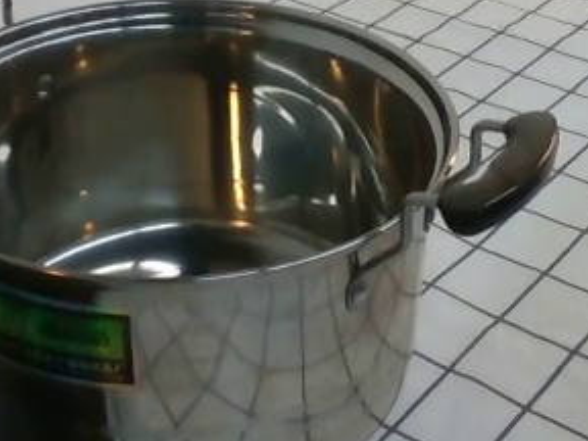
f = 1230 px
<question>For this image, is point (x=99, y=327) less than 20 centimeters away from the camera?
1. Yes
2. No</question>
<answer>2</answer>
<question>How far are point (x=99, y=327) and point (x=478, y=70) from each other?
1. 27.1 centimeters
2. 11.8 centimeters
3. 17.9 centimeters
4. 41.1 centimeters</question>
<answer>4</answer>
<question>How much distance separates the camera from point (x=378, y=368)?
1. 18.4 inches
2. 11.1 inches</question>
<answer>1</answer>
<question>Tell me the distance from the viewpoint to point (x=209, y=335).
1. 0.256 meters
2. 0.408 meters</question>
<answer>2</answer>
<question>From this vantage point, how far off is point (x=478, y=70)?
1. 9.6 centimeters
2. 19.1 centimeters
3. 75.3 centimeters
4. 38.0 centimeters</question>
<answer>3</answer>
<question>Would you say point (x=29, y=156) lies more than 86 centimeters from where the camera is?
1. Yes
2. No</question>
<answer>2</answer>
